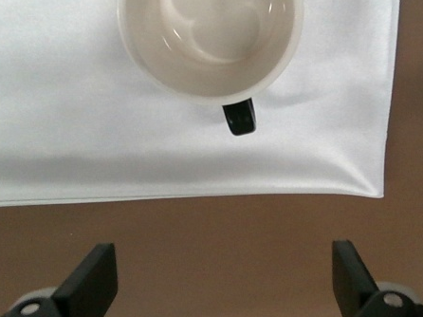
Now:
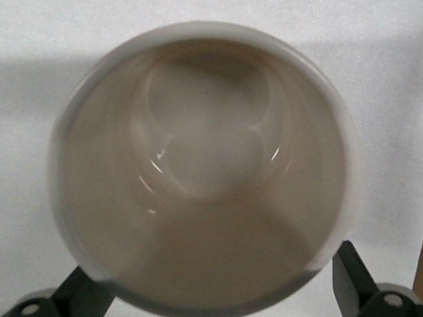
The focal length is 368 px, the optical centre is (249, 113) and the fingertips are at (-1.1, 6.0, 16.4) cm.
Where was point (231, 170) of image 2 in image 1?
[239, 38]
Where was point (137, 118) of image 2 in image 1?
[166, 11]
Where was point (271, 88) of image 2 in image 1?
out of view
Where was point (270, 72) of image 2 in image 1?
out of view
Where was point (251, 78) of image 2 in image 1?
out of view
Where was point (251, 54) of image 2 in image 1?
out of view
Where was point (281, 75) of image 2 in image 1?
out of view
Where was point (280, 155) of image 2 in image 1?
[270, 21]
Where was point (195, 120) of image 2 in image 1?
[207, 5]
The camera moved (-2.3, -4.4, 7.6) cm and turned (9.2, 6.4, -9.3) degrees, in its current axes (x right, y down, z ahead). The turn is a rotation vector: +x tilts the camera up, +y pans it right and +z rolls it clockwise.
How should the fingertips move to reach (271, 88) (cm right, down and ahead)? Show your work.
In image 1: out of view, so can't triangulate
Depth ≈ 17.7 cm
Right of the camera = (x - centre x) × depth / focal length = (271 - 249) × 17.7 / 368 = 1.1 cm
Down from the camera = (y - centre y) × depth / focal length = (88 - 113) × 17.7 / 368 = -1.2 cm
Offset = (right, down, depth) - fingertips = (1.1, -1.2, 17.7) - (-1.1, 6.0, 16.4) = (2.2, -7.2, 1.3) cm
Between the fingers? no
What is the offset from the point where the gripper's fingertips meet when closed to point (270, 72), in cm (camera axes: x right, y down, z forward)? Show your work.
In image 1: out of view, so can't triangulate
Depth ≈ 17.6 cm
Right of the camera = (x - centre x) × depth / focal length = (270 - 249) × 17.6 / 368 = 1.0 cm
Down from the camera = (y - centre y) × depth / focal length = (72 - 113) × 17.6 / 368 = -2.0 cm
Offset = (right, down, depth) - fingertips = (1.0, -2.0, 17.6) - (-1.1, 6.0, 16.4) = (2.1, -8.0, 1.2) cm
Between the fingers? no
